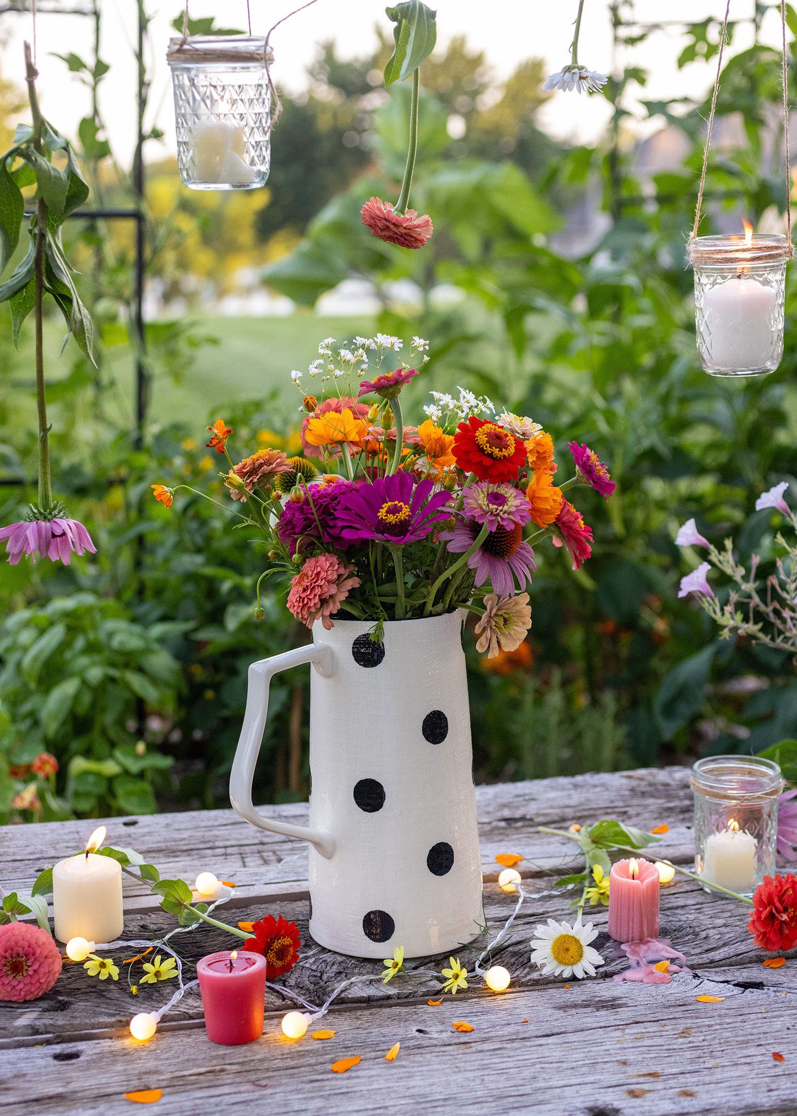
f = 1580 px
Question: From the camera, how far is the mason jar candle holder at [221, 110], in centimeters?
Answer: Maybe 98.3 cm.

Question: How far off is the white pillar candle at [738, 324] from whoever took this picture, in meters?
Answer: That's 1.024 m.

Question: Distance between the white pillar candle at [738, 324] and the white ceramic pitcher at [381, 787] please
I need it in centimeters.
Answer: I get 37.8 cm.

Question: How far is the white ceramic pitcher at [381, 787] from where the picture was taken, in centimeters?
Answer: 101.0 cm.

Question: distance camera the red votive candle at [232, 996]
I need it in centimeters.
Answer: The red votive candle at [232, 996] sits about 94.5 cm away.

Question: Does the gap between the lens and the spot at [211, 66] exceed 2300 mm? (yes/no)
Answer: No.

